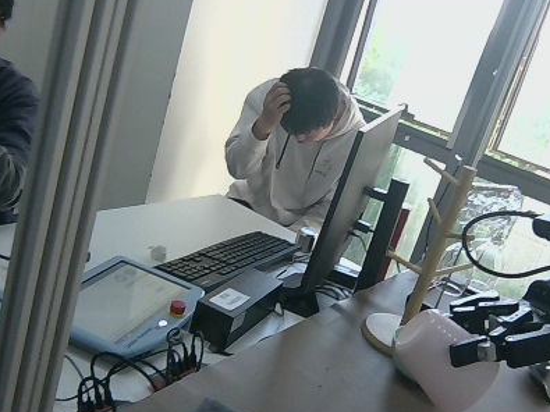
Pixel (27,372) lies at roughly 22.8 in from the camera.
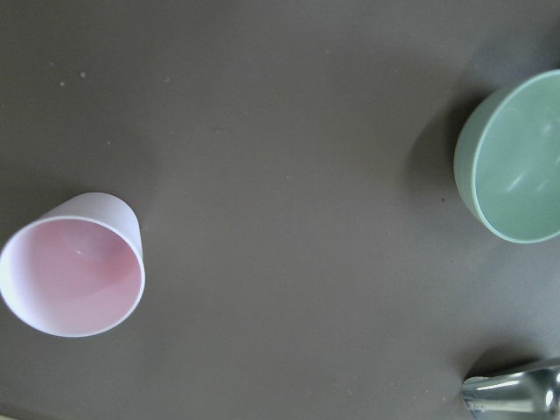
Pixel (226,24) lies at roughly 11.0 in from the camera.
